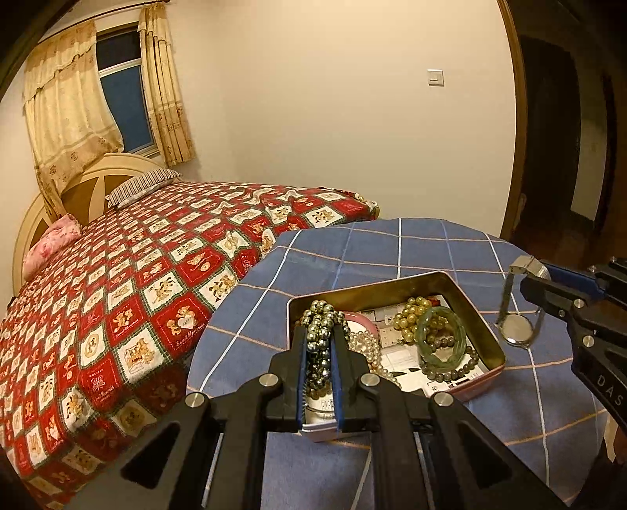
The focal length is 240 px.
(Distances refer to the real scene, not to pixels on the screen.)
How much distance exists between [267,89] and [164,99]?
3.115ft

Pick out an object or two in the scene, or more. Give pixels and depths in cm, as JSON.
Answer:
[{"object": "glossy metal tin", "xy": [473, 313], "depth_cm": 21.9}, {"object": "gold-lined pink tin", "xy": [496, 345], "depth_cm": 17.8}, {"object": "matt woven tablecloth", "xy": [392, 247], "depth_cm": 40.9}]

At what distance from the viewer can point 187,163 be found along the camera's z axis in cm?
194.0

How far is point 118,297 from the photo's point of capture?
1.243ft

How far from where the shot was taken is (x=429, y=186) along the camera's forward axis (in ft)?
4.156

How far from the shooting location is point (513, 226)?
3.362ft

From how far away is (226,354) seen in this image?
26.4 cm

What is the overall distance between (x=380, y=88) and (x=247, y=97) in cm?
124.8

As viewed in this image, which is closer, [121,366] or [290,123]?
[121,366]

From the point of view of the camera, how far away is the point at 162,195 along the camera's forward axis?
125.1 cm

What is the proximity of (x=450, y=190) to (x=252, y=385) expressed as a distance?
4.812ft

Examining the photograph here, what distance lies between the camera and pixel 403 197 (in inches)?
56.15

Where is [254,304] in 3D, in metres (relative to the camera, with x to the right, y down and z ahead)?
(-0.087, 0.048, 0.331)

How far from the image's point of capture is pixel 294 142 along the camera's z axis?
1.697m

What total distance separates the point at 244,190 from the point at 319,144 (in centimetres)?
98.4

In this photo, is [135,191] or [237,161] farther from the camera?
[237,161]

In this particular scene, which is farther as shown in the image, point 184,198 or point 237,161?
point 237,161

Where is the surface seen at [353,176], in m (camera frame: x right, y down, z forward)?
(0.259, -0.649, 1.573)
